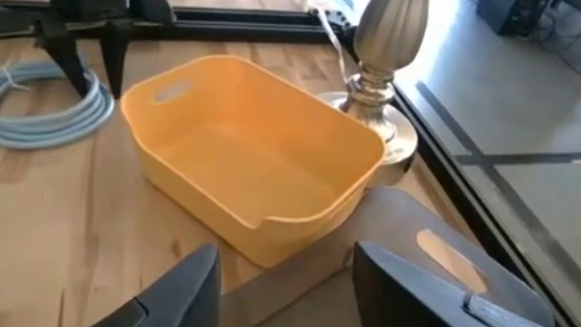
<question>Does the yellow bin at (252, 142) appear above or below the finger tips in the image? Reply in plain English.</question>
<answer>The yellow bin at (252, 142) appears above the finger tips in the image.</answer>
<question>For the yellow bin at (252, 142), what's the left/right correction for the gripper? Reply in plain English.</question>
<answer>The lateral move that lines the hand up with the yellow bin is 17 millimeters to the left.</answer>
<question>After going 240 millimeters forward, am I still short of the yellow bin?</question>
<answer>Yes</answer>
